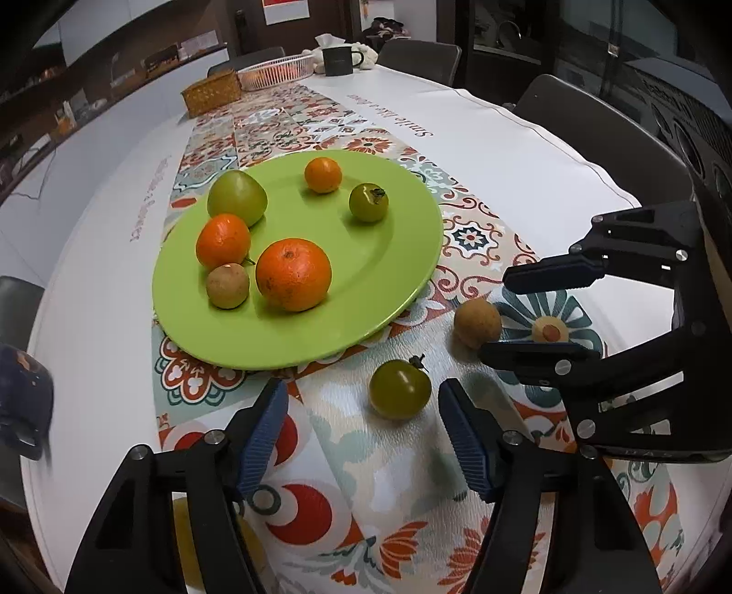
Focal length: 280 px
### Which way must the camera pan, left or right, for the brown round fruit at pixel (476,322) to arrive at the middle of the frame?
right

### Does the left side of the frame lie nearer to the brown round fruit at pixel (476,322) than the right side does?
no

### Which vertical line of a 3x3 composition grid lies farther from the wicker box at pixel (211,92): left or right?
right

